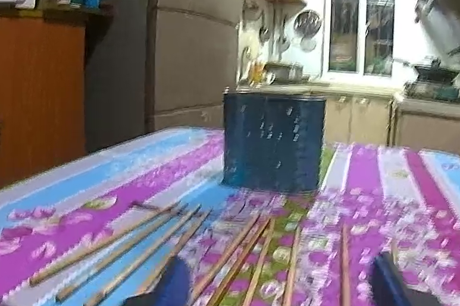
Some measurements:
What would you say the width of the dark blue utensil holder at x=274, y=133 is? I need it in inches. 5.5 in
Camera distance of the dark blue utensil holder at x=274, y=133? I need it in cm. 49.6 cm
